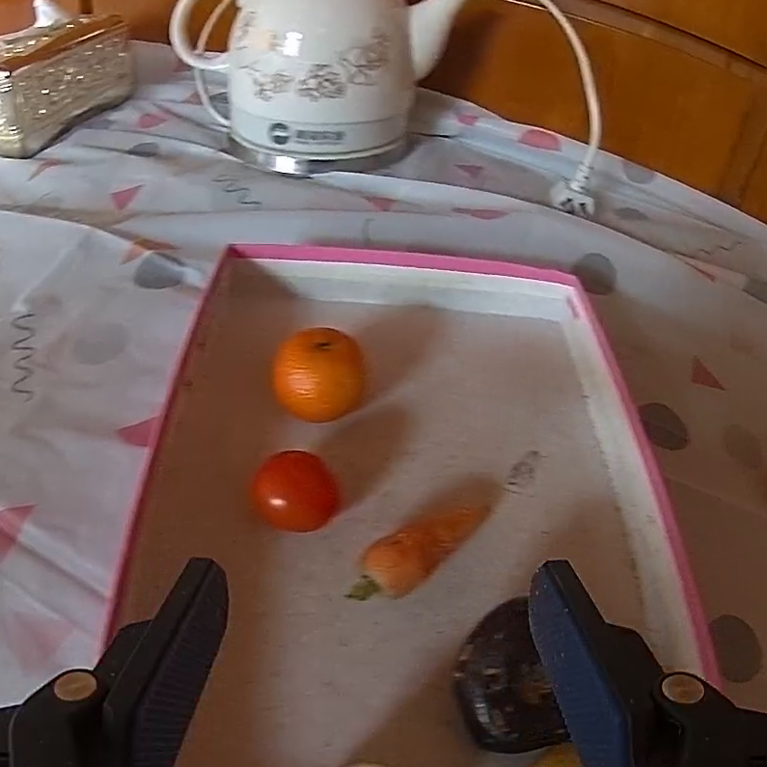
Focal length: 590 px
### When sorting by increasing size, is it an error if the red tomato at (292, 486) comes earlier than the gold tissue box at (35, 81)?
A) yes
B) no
B

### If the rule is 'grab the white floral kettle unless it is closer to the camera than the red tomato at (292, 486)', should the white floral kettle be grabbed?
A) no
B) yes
B

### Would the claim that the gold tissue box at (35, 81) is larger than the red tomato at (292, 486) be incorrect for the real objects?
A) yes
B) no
B

